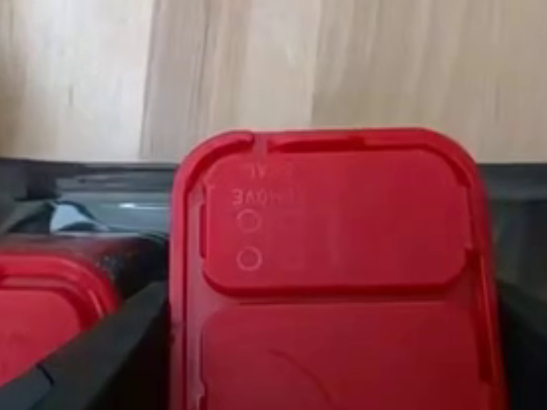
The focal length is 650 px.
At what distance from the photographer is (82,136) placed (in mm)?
177

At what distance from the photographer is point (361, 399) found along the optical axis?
8.6 centimetres

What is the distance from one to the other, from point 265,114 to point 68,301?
0.099 metres

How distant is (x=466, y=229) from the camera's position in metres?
0.091

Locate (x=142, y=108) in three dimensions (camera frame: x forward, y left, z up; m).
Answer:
(0.177, 0.036, 0.027)

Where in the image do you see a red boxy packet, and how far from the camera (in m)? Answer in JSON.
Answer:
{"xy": [335, 375], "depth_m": 0.087}

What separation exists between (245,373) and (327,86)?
0.109m

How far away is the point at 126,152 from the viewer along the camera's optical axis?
0.582ft

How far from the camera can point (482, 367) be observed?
0.089m

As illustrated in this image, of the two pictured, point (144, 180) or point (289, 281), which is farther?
point (144, 180)

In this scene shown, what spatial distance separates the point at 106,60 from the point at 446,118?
0.096 meters

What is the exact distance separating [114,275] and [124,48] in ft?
0.313

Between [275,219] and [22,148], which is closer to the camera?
[275,219]

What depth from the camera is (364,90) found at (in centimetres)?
18.0

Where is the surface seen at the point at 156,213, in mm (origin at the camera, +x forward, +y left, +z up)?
(170, 31, -2)

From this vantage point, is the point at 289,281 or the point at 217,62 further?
the point at 217,62

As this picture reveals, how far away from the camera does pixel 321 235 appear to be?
92 mm

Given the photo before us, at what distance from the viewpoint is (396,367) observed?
0.087 meters
